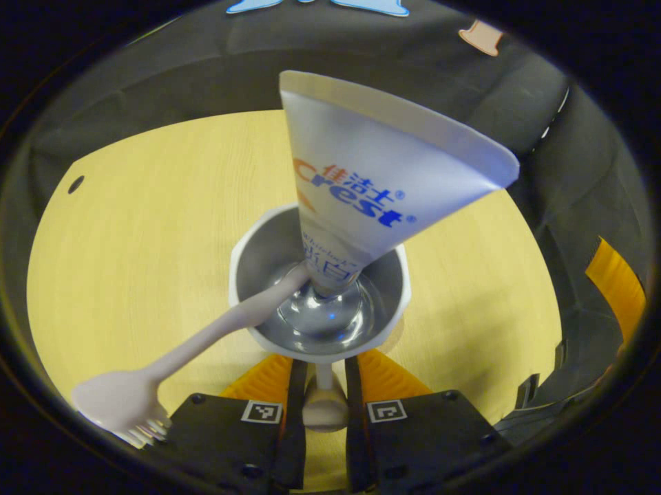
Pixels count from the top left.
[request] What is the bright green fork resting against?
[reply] The fork isn't green; it's a pale pinkish white.
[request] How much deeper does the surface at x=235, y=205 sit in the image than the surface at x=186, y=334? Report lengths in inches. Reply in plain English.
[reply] That's about 3.5 inches.
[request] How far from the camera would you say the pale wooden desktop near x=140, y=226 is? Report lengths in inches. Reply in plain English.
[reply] Around 9.5 inches.
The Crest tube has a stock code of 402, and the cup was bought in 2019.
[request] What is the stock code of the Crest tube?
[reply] The stock code of the Crest tube is 402.
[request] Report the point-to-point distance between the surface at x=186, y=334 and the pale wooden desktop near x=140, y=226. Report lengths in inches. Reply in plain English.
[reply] roughly 7.9 inches
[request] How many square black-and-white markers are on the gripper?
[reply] Two markers
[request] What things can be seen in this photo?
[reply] A Crest tube and a pale fork in a cup with a shiny inside, a wooden tabletop, and a gripper with orange and black parts.
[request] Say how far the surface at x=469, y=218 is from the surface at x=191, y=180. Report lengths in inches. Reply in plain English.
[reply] About 20.6 inches.
